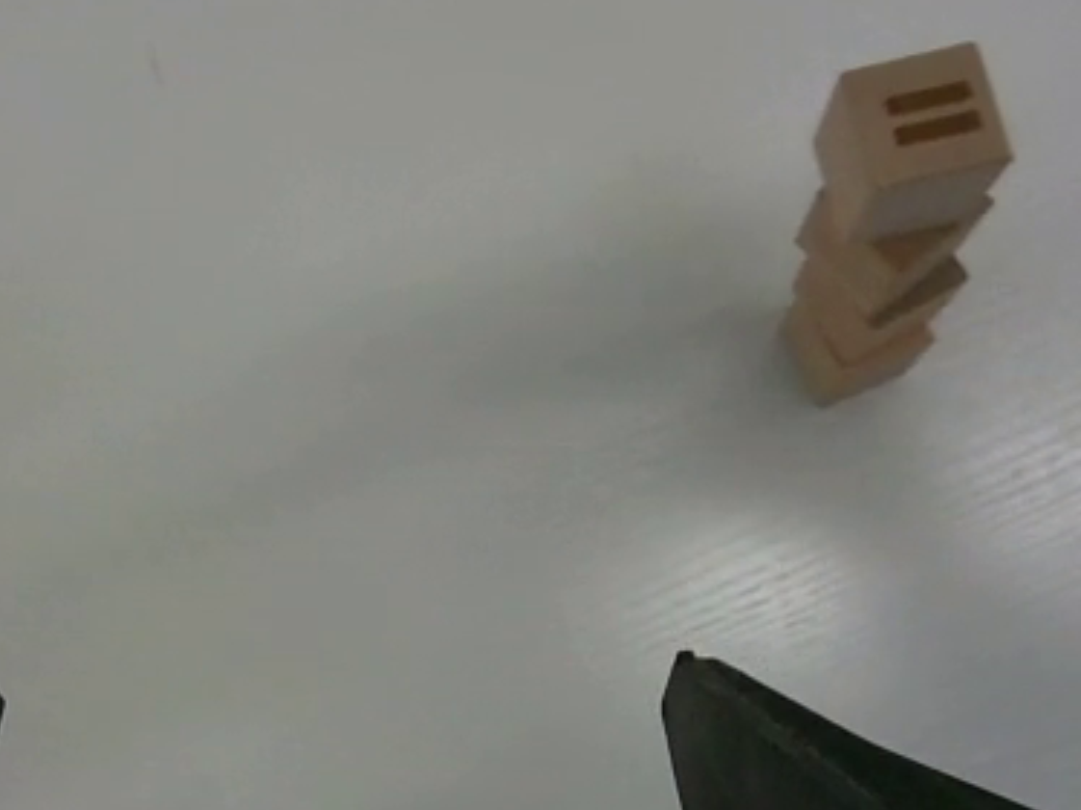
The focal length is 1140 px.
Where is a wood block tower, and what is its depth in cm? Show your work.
Pixel: (914, 148)
Edge pixels: (812, 209), (966, 236)
Size in pixels = √((966 − 812)² + (236 − 209)²) = 156 px
Real size ≈ 3.6 cm
Distance from the camera = focal length × real size ÷ size in pixels = 1140 × 3.6 ÷ 156 = 26.3 cm
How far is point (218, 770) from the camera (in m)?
0.364
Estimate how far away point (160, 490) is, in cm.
38.4
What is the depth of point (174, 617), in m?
0.375
